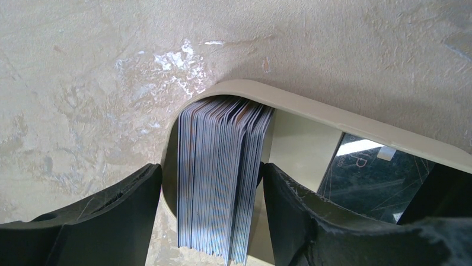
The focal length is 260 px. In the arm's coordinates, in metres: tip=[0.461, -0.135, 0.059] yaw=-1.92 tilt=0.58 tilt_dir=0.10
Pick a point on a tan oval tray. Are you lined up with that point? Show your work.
Tan oval tray: pixel (324, 114)
Going straight down, the gripper lands at: (211, 169)
Gap right in the image ≈ 0.061 m
Gap up in the image ≈ 0.032 m
Image right, in the arm's axes = (cos(yaw), sin(yaw)) = (cos(-1.92), sin(-1.92)) = (-0.342, -0.940)
Image up, in the arm's axes = (-sin(yaw), cos(yaw)) = (0.940, -0.342)
Move = gap right × image right + gap up × image up = 0.061 × (-0.342, -0.940) + 0.032 × (0.940, -0.342) = (0.009, -0.068) m
Target = tip + move = (0.461, -0.135) + (0.009, -0.068) = (0.470, -0.203) m
Distance to move = √(0.009² + (-0.068)²) = 0.069 m
Lined up (within 0.02 m)? 0.069 ≥ 0.02, so no
